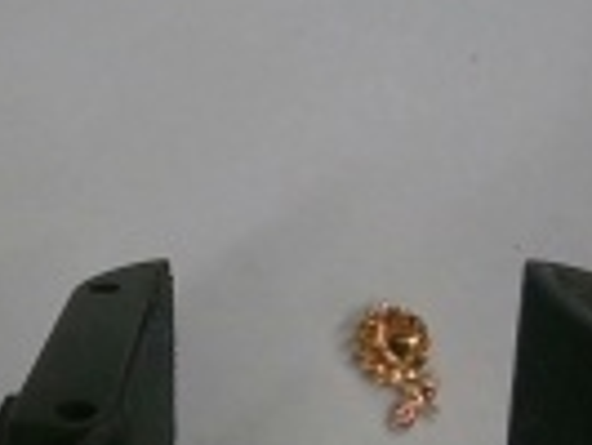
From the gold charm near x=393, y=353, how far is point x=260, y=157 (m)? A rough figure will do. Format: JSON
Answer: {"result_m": 0.04}
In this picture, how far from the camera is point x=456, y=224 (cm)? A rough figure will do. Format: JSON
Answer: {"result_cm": 19}
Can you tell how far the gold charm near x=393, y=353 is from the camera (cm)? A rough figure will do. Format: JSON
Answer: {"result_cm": 17}
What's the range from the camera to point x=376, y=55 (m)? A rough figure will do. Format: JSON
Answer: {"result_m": 0.19}
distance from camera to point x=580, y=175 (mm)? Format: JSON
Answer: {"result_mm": 206}
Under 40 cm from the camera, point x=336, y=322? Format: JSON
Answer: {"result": true}
